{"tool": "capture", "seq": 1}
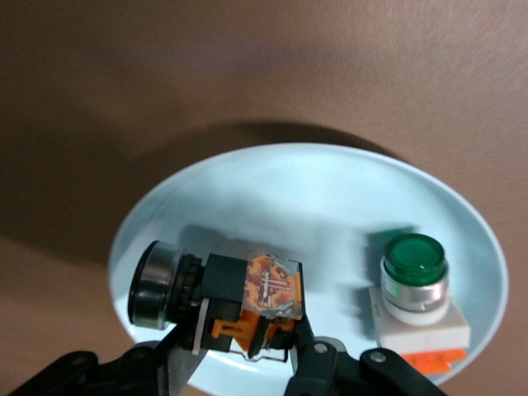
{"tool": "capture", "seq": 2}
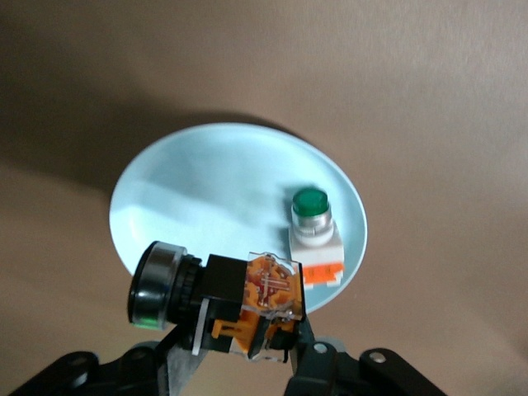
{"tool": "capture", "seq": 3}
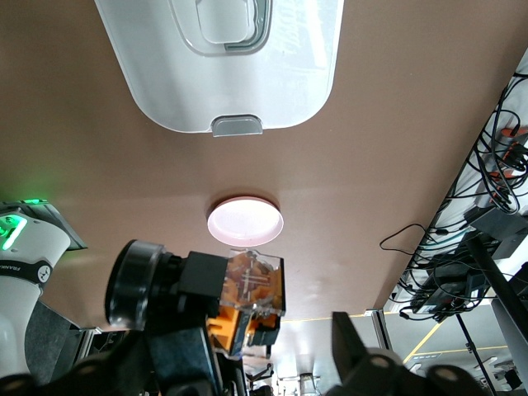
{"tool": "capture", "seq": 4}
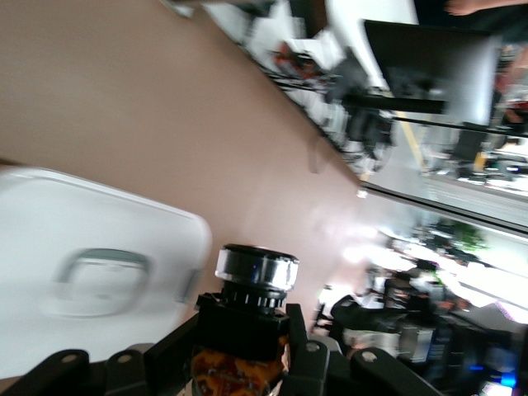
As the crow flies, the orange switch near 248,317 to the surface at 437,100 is 108.3 cm.
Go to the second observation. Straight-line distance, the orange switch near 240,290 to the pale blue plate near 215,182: 11.0 cm.
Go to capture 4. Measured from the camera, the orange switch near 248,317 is 13.0 cm away.
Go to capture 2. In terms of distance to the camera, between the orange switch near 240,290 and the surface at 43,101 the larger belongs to the surface at 43,101.
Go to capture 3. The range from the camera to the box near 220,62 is 34.2 cm.
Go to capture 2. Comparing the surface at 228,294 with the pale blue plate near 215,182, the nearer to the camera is the surface at 228,294.
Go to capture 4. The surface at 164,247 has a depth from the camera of 47.7 cm.
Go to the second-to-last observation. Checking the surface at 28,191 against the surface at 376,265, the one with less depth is the surface at 28,191.
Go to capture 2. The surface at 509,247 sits 25.2 cm from the camera.
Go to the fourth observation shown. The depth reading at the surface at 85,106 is 48.0 cm.
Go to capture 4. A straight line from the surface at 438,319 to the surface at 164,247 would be 36.4 cm long.
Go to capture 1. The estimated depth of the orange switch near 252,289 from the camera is 12.9 cm.
